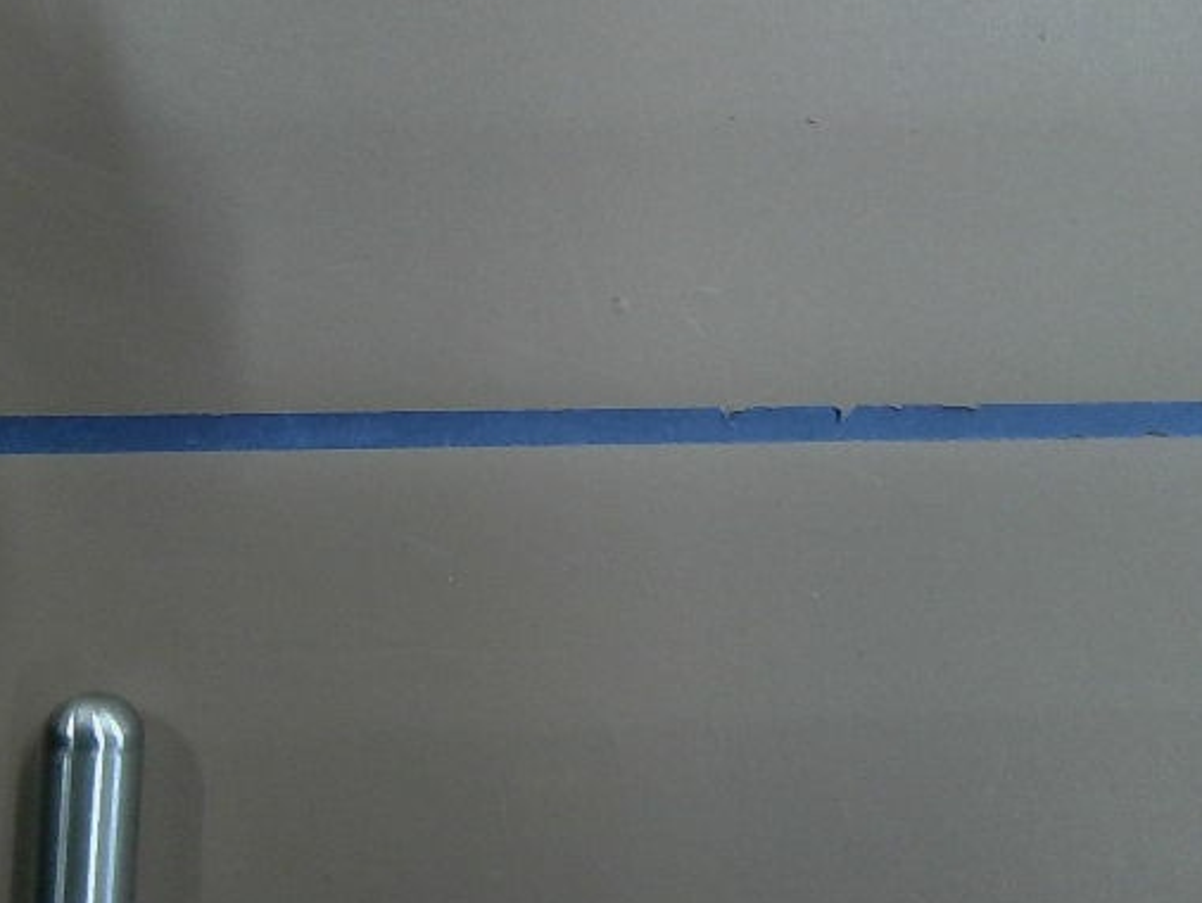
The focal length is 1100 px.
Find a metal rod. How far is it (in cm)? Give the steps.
Position in the image: (93, 766)
Edges: (42, 878), (132, 883)
Span in the image = √((132 - 42)² + (883 - 878)²) = 90 px
Physical span ≈ 2.2 cm
Distance = focal length · physical span / span in the image = 1100 · 2.2 / 90 = 26.9 cm
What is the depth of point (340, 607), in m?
0.29
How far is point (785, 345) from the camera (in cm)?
29.9
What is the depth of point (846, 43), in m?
0.30
